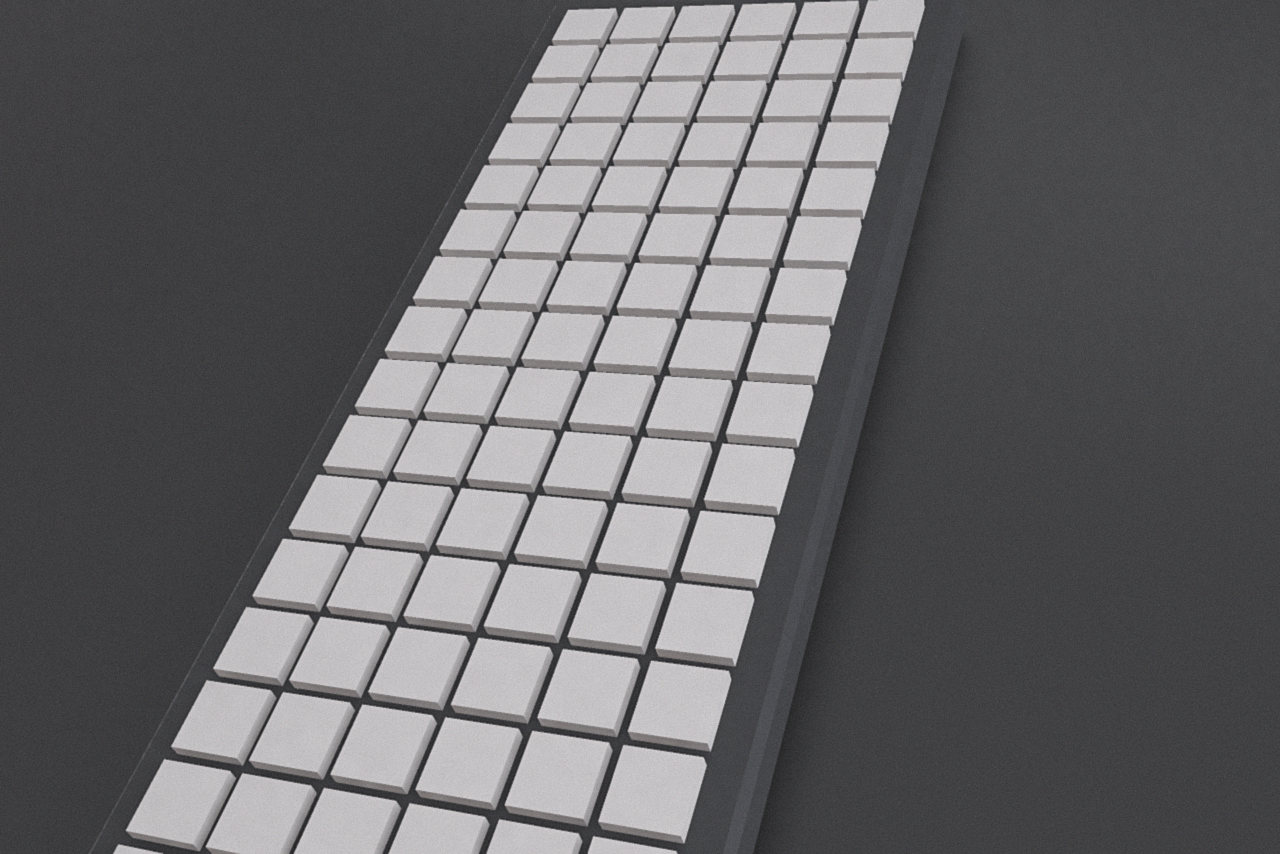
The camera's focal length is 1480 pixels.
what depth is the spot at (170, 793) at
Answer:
297 mm
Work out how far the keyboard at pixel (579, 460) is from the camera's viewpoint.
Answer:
333 mm
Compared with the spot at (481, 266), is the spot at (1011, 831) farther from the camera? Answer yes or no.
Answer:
no
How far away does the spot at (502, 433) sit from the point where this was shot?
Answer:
345 mm
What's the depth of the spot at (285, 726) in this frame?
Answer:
302 mm
